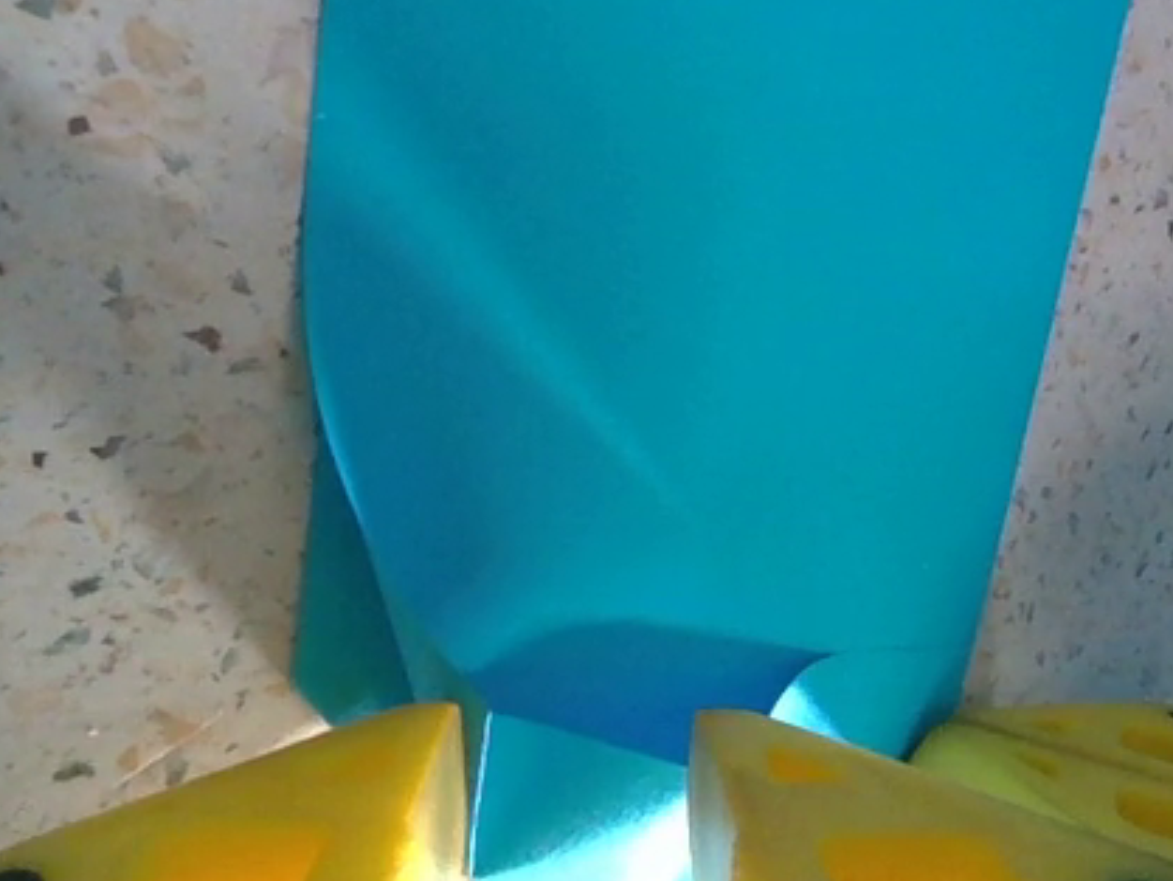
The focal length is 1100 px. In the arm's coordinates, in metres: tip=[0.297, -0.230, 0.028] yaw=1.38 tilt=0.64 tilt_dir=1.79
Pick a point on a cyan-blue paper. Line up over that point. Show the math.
Cyan-blue paper: at (724, 1)
Spot straight below the gripper: (478, 684)
Error right in the image: about 0.027 m
Error up in the image: about 0.064 m
Image right, in the arm's axes = (cos(yaw), sin(yaw)) = (cos(1.38), sin(1.38)) = (0.190, 0.982)
Image up, in the arm's axes = (-sin(yaw), cos(yaw)) = (-0.982, 0.190)
Move = error right * image right + error up * image up = 0.027 * (0.190, 0.982) + 0.064 * (-0.982, 0.190) = (-0.058, 0.039) m
Target = tip + move = (0.297, -0.230) + (-0.058, 0.039) = (0.239, -0.191) m
Length of the move = sqrt((-0.058)^2 + 0.039^2) = 0.070 m
Lined up before the move (within 0.02 m)? 0.070 >= 0.02, so no
